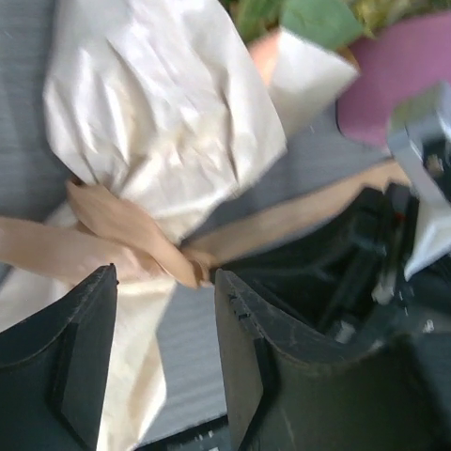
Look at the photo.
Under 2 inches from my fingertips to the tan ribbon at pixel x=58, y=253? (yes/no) no
